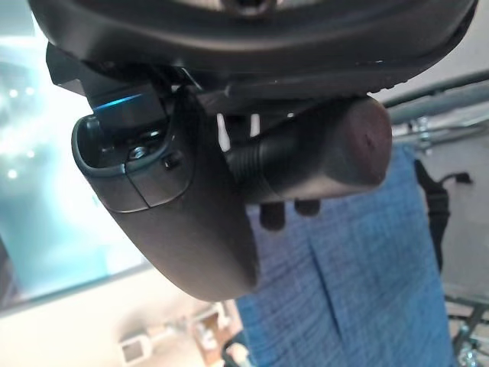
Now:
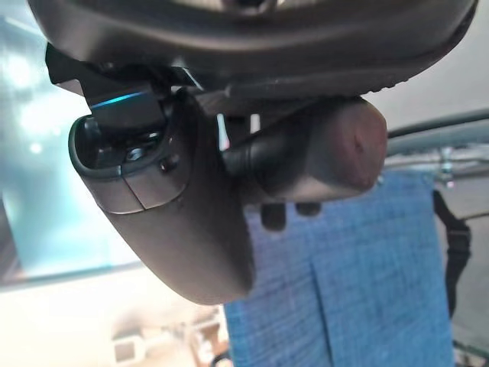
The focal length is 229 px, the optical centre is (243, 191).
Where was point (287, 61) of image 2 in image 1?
on the gripper
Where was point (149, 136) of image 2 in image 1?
on the gripper
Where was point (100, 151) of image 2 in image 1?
on the gripper
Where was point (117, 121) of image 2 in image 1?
on the gripper
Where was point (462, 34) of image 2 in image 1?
on the gripper
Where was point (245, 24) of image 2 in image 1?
on the gripper
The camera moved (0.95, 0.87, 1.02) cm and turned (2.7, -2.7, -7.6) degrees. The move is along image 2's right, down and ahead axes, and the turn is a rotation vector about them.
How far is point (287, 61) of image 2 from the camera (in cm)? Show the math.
Same point in image 1: it moves with the camera, so can't triangulate
Estimated depth ~ 5.3 cm
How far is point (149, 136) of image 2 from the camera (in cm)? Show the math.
Same point in image 1: it moves with the camera, so can't triangulate
Estimated depth ~ 6.0 cm
